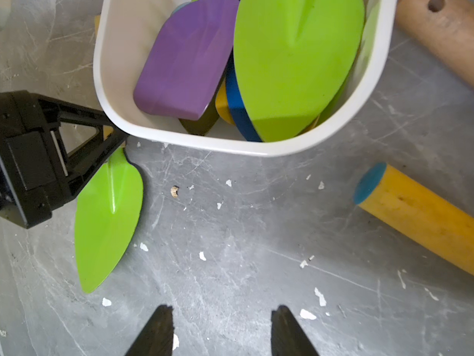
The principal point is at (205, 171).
- How would the fingertips need to move, in cm along the camera axes x right, y up, z backward, to reach the purple blade? Give x, y, z.
= [-2.4, 11.2, -8.2]
- Output the position of the brown wooden handle minus the position of the fingertips, along camera axes x right, y up, z backward, in cm.
= [10.8, 12.2, -3.0]
